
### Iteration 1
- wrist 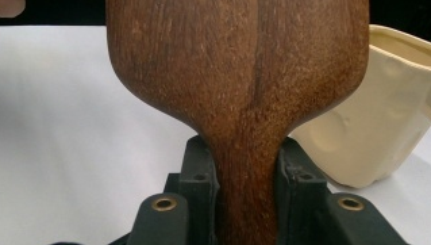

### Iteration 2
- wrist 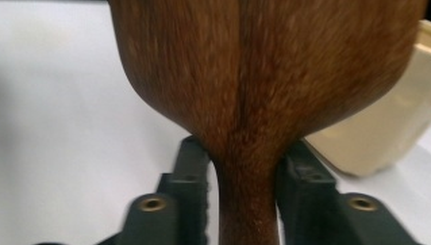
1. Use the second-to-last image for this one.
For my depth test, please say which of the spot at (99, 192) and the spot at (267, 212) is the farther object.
It would be the spot at (99, 192).
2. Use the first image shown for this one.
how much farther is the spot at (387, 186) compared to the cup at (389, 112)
60 mm farther.
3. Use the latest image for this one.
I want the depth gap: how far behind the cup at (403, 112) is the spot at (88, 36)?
That's about 150 mm.
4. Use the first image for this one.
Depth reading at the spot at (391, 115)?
Approximately 193 mm.
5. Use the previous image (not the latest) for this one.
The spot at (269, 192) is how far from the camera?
Its depth is about 82 mm.
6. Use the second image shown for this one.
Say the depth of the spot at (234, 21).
Somewhere near 75 mm.
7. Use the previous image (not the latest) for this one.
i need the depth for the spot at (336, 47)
It's roughly 84 mm from the lens.
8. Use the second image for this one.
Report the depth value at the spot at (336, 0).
Its depth is about 72 mm.
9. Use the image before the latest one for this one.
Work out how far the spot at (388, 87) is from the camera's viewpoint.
187 mm from the camera.
